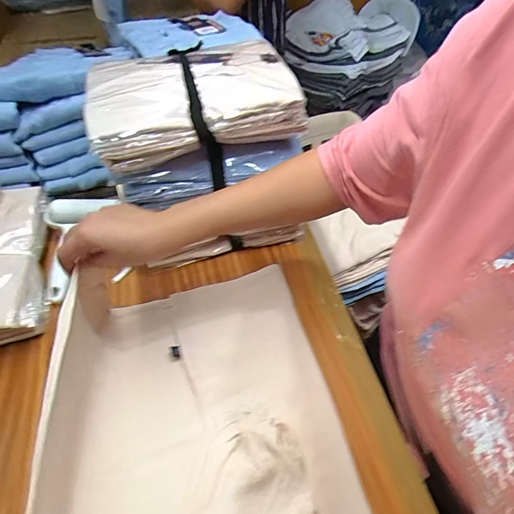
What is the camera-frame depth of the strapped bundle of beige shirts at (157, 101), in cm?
47.1
